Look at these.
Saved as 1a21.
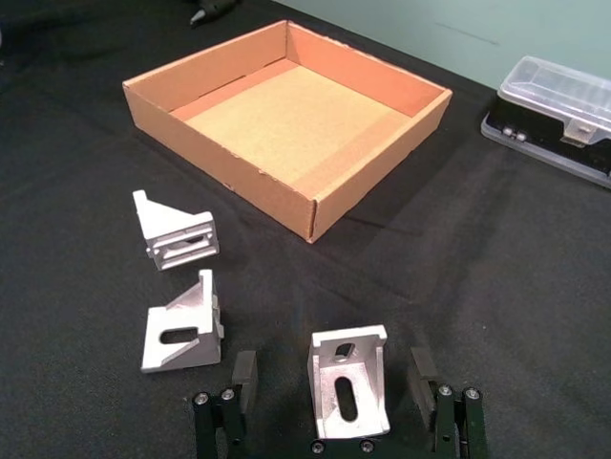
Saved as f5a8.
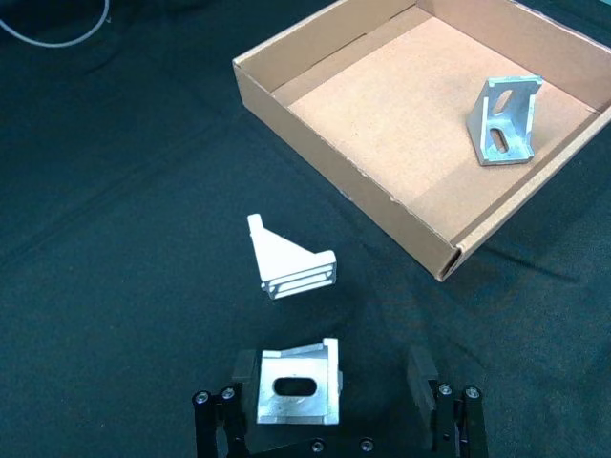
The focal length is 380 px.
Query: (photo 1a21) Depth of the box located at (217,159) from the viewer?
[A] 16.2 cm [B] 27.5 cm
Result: B
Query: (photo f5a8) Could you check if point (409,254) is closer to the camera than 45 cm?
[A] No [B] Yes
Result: B
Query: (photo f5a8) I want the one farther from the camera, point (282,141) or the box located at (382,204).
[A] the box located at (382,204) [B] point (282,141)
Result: B
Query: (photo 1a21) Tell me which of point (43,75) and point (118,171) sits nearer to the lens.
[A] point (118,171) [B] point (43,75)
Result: A
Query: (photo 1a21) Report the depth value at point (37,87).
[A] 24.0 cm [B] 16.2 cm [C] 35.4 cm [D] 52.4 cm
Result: C
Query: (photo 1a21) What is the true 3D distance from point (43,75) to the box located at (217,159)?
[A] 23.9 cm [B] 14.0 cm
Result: A
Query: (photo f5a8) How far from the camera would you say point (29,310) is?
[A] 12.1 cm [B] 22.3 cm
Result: B
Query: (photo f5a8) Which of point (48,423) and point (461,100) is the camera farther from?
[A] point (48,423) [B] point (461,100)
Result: B
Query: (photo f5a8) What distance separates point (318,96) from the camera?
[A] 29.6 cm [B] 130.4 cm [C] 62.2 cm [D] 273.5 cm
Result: A
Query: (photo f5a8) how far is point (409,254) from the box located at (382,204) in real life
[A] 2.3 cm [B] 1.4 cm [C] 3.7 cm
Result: C
